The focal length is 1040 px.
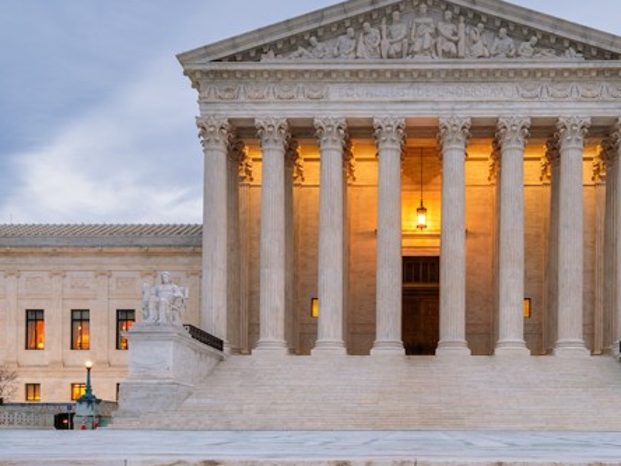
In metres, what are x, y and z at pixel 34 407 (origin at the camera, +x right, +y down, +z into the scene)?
(-9.53, 6.08, 37.48)

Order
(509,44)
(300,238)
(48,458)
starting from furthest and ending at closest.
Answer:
(300,238)
(509,44)
(48,458)

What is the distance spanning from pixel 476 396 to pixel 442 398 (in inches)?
47.9

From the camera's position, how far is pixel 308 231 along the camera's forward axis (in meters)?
53.4

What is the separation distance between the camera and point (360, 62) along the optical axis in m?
45.0

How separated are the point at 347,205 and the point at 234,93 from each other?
8.98m

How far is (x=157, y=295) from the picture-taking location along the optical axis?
3770 centimetres

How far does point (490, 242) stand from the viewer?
5349 cm

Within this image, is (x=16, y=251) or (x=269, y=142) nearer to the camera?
(x=269, y=142)

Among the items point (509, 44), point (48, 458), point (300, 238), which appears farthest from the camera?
point (300, 238)

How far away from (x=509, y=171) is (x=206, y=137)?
1316cm

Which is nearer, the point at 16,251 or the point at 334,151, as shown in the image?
the point at 334,151

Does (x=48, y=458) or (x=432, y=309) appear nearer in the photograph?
(x=48, y=458)

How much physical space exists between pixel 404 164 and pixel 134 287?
15426 millimetres

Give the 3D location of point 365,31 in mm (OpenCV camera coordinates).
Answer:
(2407, -8764, 45550)

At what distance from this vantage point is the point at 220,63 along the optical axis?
1790 inches

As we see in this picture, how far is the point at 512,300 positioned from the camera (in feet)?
144

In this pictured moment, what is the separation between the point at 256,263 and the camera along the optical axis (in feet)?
172

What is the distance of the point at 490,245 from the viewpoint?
53.5 meters

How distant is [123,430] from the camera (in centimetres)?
3320

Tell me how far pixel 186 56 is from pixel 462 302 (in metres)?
15.9

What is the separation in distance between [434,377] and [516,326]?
587cm

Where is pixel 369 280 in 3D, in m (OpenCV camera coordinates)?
(3.05, 2.44, 53.56)
